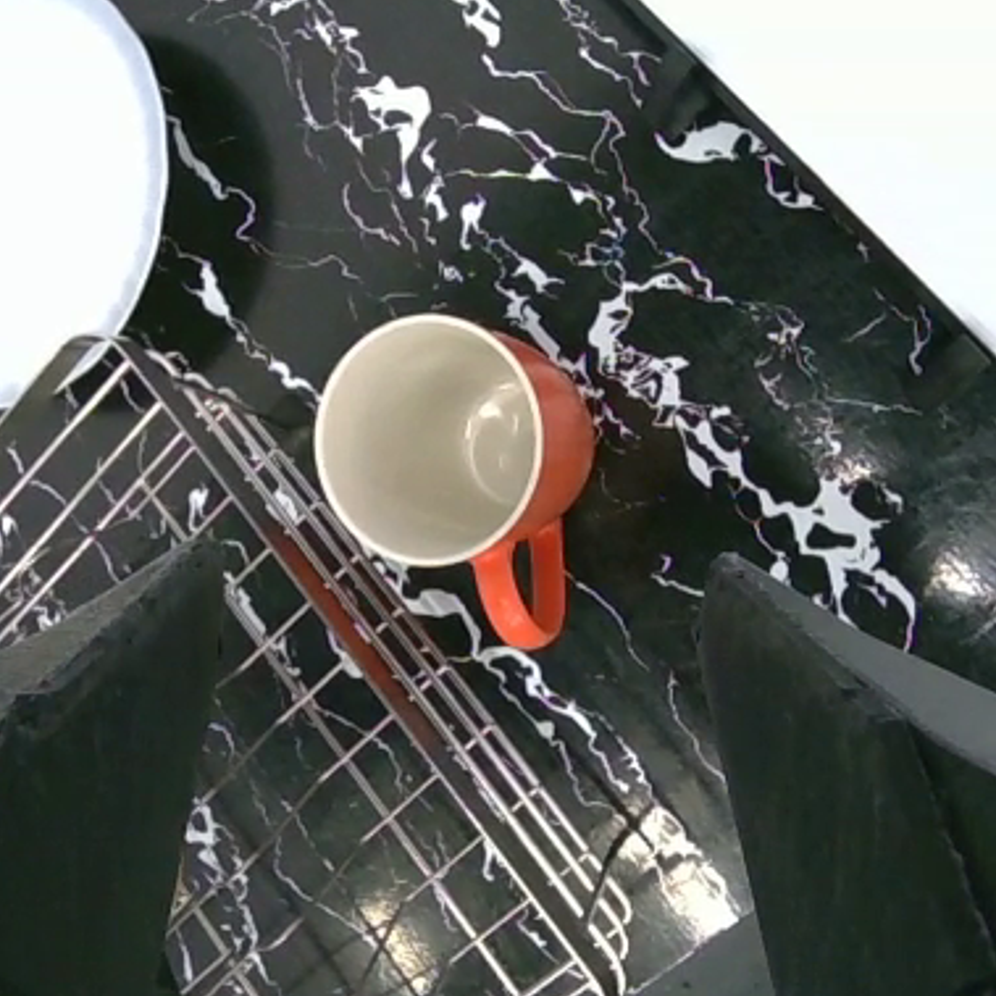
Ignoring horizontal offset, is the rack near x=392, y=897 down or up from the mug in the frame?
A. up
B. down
B
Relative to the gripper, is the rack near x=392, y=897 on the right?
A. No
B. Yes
A
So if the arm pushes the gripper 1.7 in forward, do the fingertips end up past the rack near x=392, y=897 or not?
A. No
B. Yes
A
